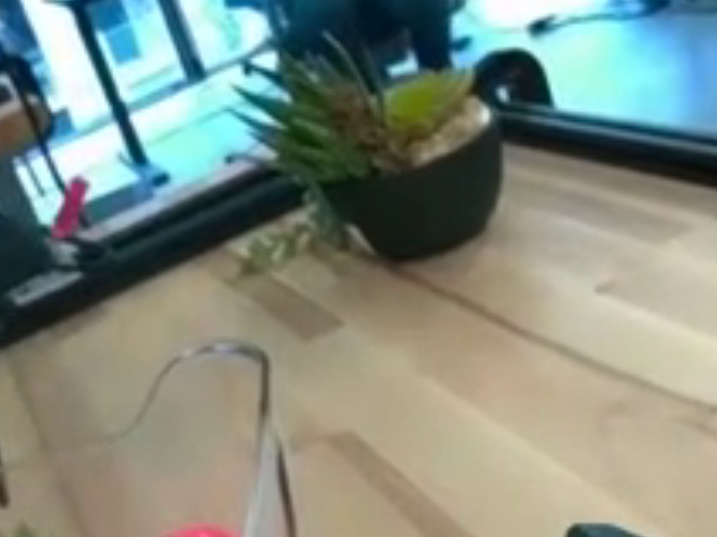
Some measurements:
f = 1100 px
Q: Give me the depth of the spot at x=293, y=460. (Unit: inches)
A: It's roughly 18.3 inches from the lens.
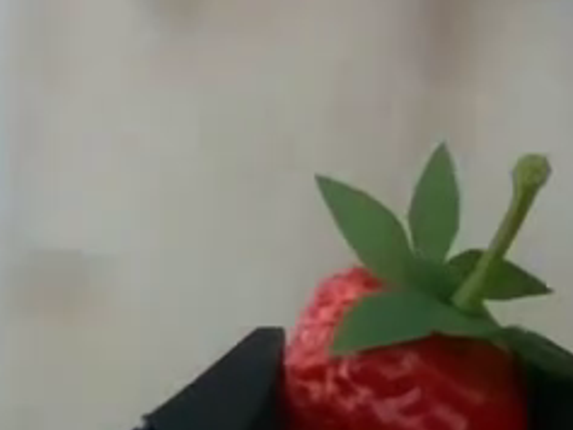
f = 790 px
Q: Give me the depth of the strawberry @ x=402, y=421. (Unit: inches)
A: It's roughly 3.3 inches from the lens.
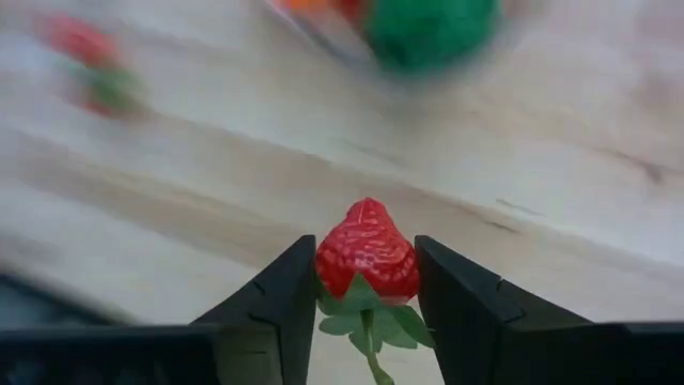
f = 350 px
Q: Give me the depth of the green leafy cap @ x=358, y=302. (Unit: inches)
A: It's roughly 3.5 inches from the lens.
